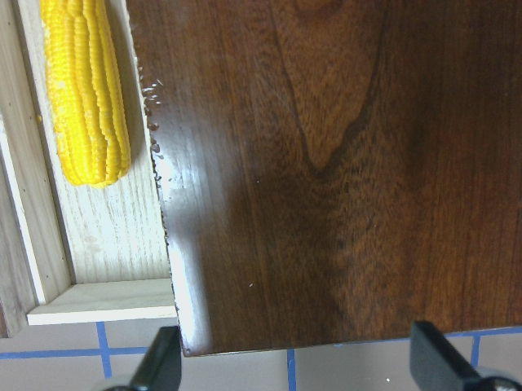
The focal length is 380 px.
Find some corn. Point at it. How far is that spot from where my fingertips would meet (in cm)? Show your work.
Where the fingertips would meet: pixel (292, 332), depth ≈ 16.0 cm
Corn: pixel (82, 76), depth ≈ 26.4 cm
Ahead = object depth − fingertip depth = 26.4 − 16.0 = 10.4 cm
Right of the fingertips ≈ -13.8 cm
Down from the fingertips ≈ -14.1 cm
Straight-line distance = √(ahead² + right² + down²) = √(10.4² + (-13.8)² + (-14.1)²) = 22.3 cm
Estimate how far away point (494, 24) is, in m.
0.203
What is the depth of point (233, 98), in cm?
21.3
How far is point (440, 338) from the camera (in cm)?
12.9
